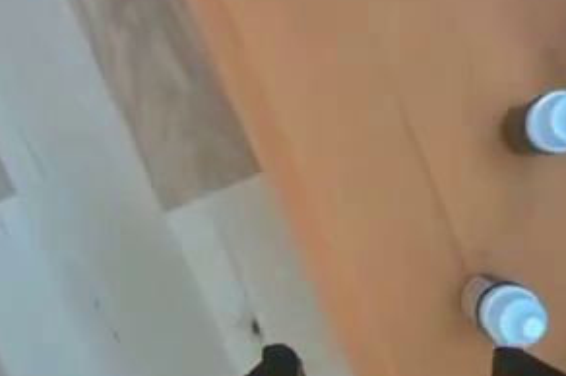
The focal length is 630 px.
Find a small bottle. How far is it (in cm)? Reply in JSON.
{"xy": [503, 307], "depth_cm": 18.6}
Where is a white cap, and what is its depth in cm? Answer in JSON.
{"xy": [563, 113], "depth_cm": 17.8}
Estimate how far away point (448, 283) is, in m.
0.222
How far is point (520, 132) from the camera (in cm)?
21.5
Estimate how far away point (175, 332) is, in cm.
22.2
